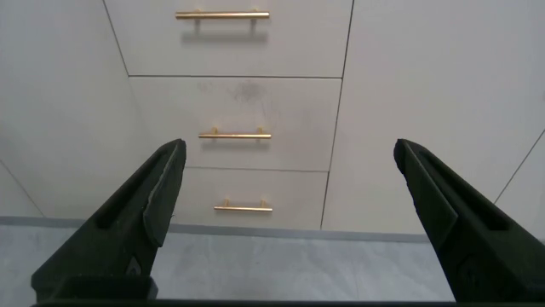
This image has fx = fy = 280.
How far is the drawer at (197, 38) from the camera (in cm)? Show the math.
Physical size ~ 40.2 cm
Edges: (117, 38), (347, 38)
Size in the image = 347 - 117 = 230 px
Distance from the camera = focal length * physical size / size in the image = 280 * 40.2 / 230 = 48.9 cm
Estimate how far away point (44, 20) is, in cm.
47.9
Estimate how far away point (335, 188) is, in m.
0.678
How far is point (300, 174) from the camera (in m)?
0.656
